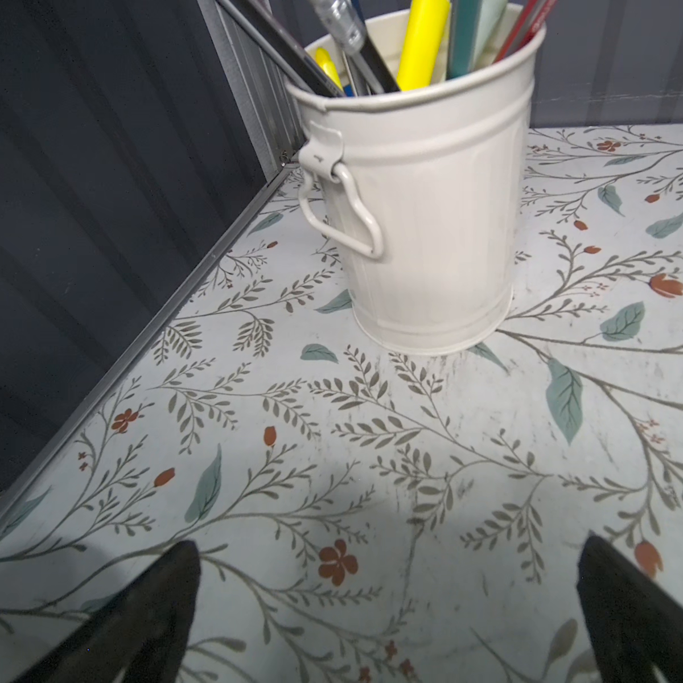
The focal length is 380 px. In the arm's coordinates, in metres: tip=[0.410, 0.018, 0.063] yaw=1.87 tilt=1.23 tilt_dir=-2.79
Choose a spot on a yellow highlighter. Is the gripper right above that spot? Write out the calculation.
Yellow highlighter: at (418, 36)
Spot straight below the gripper: (407, 603)
Error right in the image ≈ 0.024 m
Error up in the image ≈ 0.160 m
Image right, in the arm's axes = (cos(yaw), sin(yaw)) = (cos(1.87), sin(1.87)) = (-0.295, 0.956)
Image up, in the arm's axes = (-sin(yaw), cos(yaw)) = (-0.956, -0.295)
Move = error right × image right + error up × image up = 0.024 × (-0.295, 0.956) + 0.160 × (-0.956, -0.295) = (-0.160, -0.024) m
New position = tip + move = (0.410, 0.018) + (-0.160, -0.024) = (0.250, -0.006) m
Length of the move = √((-0.160)² + (-0.024)²) = 0.162 m
Lined up (within 0.02 m)? 0.162 ≥ 0.02, so no
